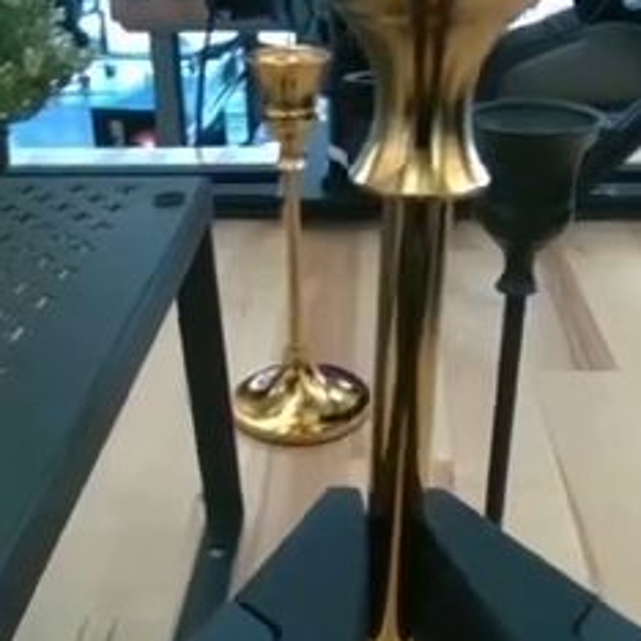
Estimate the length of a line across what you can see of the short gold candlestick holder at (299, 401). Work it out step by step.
True size ≈ 17.5 cm
Edge pixels: (301, 47), (301, 445)
Apparent size = 445 − 47 = 398 px
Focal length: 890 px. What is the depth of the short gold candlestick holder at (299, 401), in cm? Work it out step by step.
Depth = focal length × true size ÷ apparent size = 890 × 17.5 ÷ 398 = 39.1 cm
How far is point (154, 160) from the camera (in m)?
0.801
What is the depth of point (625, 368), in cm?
46.9
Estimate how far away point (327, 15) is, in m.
0.567
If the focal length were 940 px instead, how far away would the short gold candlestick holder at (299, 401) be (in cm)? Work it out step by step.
Depth = focal length × true size ÷ apparent size = 940 × 17.5 ÷ 398 = 41.3 cm
